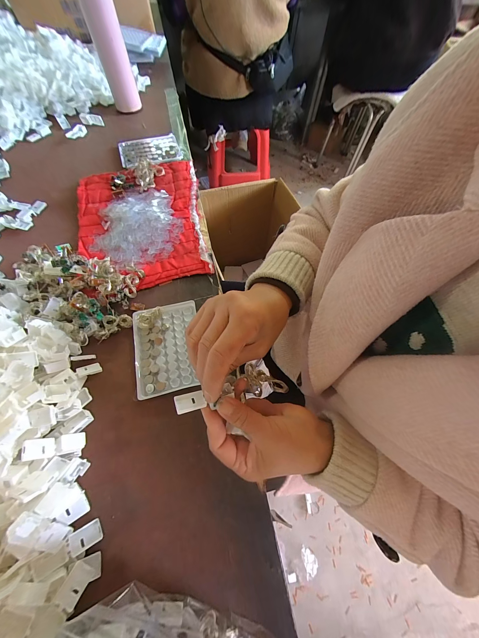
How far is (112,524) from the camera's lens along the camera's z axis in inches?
9.92

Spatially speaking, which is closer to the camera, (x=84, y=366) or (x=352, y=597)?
(x=84, y=366)

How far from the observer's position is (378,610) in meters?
0.737

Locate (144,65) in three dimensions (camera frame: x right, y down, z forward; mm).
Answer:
(-309, -827, 763)

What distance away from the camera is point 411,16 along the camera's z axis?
38.26 inches

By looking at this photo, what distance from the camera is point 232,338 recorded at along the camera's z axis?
0.190m

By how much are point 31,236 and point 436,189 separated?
588 millimetres

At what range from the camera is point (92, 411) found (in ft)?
0.968

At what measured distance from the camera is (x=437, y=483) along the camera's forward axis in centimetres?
17.4

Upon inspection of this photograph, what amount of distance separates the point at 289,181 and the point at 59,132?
1.409m

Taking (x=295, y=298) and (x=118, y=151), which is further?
(x=118, y=151)

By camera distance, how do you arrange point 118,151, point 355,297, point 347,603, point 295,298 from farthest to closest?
1. point 347,603
2. point 118,151
3. point 295,298
4. point 355,297

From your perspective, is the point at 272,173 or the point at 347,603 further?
the point at 272,173

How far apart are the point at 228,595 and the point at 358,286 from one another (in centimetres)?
32.0

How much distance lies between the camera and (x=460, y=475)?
0.161 meters

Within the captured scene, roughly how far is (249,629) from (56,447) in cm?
26.0

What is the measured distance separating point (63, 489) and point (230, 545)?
18.1 centimetres

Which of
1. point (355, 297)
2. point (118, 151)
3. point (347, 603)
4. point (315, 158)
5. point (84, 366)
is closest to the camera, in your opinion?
point (355, 297)

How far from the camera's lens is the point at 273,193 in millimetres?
890

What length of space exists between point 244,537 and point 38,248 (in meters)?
0.478

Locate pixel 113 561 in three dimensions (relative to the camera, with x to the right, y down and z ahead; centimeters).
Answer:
(-12.9, 24.7, 23.9)

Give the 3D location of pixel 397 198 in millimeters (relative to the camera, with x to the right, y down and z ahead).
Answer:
(128, -97, 189)

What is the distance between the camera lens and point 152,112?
0.630 meters
